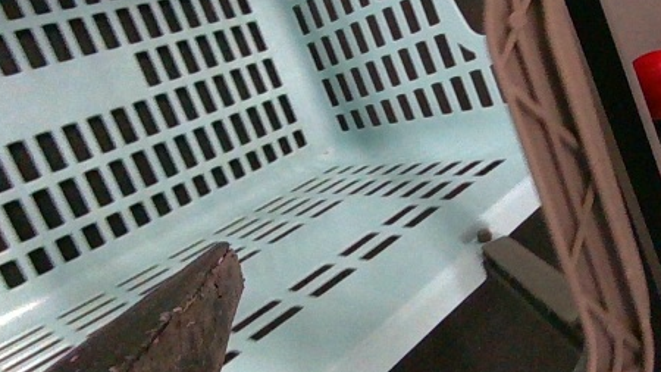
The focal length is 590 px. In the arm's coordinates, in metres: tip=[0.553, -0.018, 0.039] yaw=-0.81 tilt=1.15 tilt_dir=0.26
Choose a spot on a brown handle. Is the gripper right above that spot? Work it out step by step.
Brown handle: pixel (563, 234)
Where the gripper would land: (1, 343)
Offset right in the image ≈ 0.018 m
Offset up in the image ≈ 0.008 m
Image right, in the arm's axes = (cos(yaw), sin(yaw)) = (cos(-0.81), sin(-0.81)) = (0.689, -0.724)
Image up, in the arm's axes = (-sin(yaw), cos(yaw)) = (0.724, 0.689)
Move = offset right * image right + offset up * image up = 0.018 * (0.689, -0.724) + 0.008 * (0.724, 0.689) = (0.018, -0.008) m
Goal = tip + move = (0.553, -0.018) + (0.018, -0.008) = (0.571, -0.026) m
Distance to move = sqrt(0.018^2 + (-0.008)^2) = 0.01970 m
Lined up (within 0.02 m)? 0.01970 < 0.02, so yes
